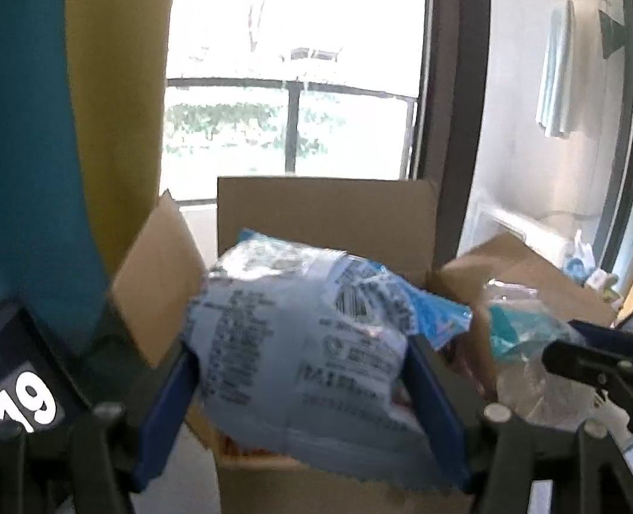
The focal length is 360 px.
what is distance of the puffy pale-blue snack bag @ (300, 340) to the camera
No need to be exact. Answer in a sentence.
By my estimate, the puffy pale-blue snack bag @ (300, 340) is 0.10 m from the camera.
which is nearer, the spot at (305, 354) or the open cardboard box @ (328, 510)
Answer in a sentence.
Between the spot at (305, 354) and the open cardboard box @ (328, 510), the one closer to the camera is the spot at (305, 354).
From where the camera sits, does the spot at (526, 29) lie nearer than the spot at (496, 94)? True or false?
true
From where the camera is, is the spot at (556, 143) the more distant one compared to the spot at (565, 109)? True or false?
true
